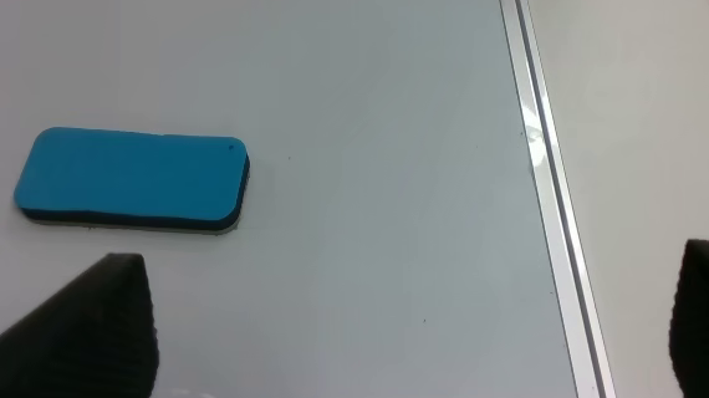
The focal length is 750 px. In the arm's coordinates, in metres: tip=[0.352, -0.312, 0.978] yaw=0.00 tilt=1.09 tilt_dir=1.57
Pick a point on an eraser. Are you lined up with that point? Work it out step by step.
Eraser: at (131, 179)
Where the gripper would land if lowered vertically: below the picture
Offset right in the picture ≈ -0.136 m
Offset up in the picture ≈ 0.172 m
Picture right, in the arm's axes = (cos(yaw), sin(yaw)) = (cos(0.00), sin(0.00)) = (1.000, 0.000)
Picture up, in the arm's axes = (-sin(yaw), cos(yaw)) = (0.000, 1.000)
Move = offset right * picture right + offset up * picture up = -0.136 * (1.000, 0.000) + 0.172 * (0.000, 1.000) = (-0.136, 0.172) m
Target = tip + move = (0.352, -0.312) + (-0.136, 0.172) = (0.216, -0.140) m
Length of the move = sqrt((-0.136)^2 + 0.172^2) = 0.219 m
Lined up (within 0.02 m)? 0.219 >= 0.02, so no
